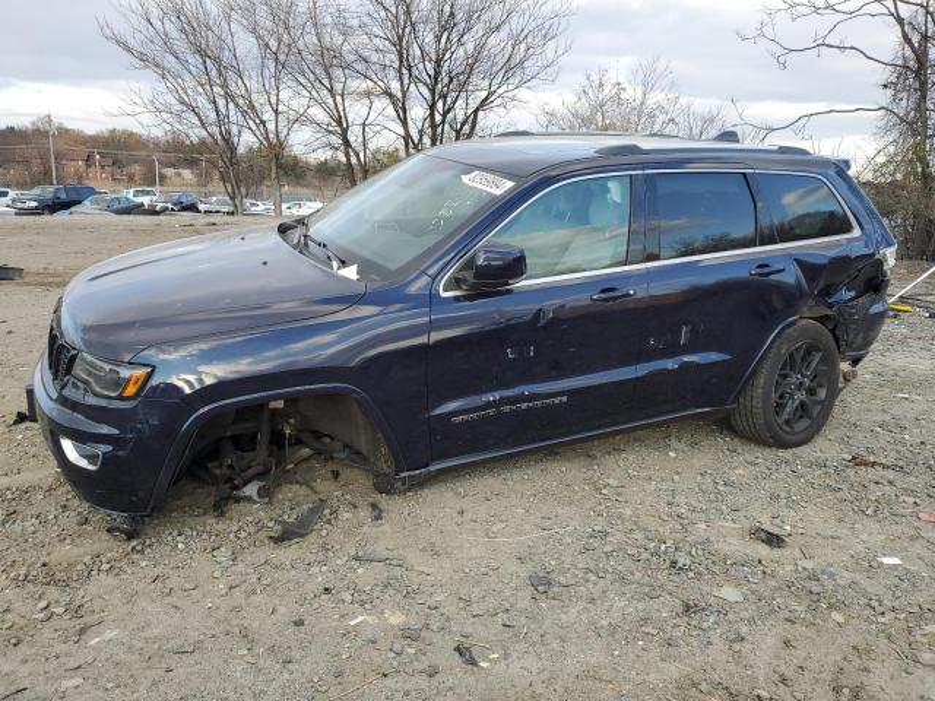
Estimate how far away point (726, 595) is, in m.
3.211
